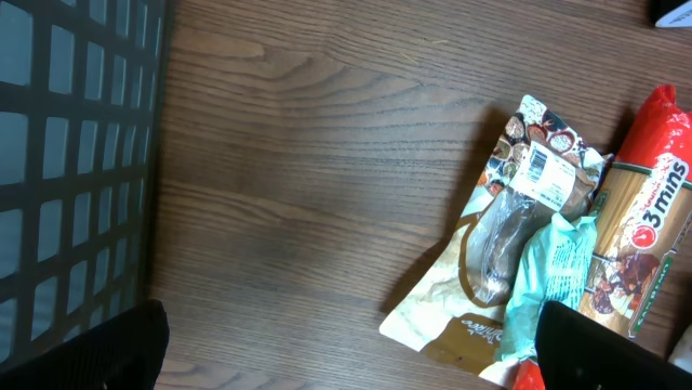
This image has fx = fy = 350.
fingertip approach distance the teal packet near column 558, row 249:
0.148 metres.
left or right from the gripper to the white label near column 544, row 178:
Right.
L/R of the teal packet w.r.t. gripper:
Right.
